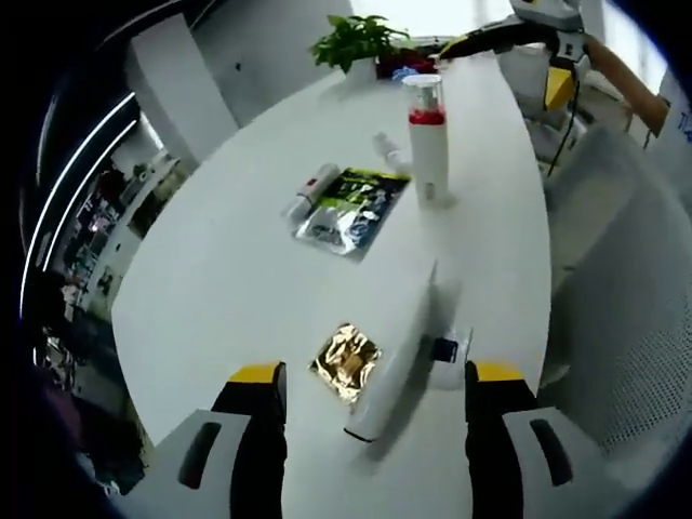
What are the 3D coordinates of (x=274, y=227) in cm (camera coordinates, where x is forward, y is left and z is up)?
(33.8, 14.9, 6.1)

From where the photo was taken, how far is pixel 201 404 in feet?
0.671

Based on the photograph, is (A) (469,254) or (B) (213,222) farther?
(B) (213,222)

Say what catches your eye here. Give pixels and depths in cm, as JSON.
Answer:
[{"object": "white tube", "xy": [396, 360], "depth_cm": 16.3}, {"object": "desk", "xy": [227, 270], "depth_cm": 31.5}]

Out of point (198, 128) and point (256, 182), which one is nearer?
point (256, 182)

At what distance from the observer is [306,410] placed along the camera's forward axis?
18.8cm

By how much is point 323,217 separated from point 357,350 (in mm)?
189

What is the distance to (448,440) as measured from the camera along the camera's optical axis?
0.147 m

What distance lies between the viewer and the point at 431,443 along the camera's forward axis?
0.149 m

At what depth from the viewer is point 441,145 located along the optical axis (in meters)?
0.206

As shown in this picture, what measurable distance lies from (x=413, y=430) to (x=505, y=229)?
0.241 m

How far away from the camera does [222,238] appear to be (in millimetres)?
366

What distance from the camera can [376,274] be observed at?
0.252m

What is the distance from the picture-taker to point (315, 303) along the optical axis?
0.820ft

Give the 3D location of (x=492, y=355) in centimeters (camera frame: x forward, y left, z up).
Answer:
(17.7, -11.4, -8.1)

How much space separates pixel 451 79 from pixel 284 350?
39.33 inches

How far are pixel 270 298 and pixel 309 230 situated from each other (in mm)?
107
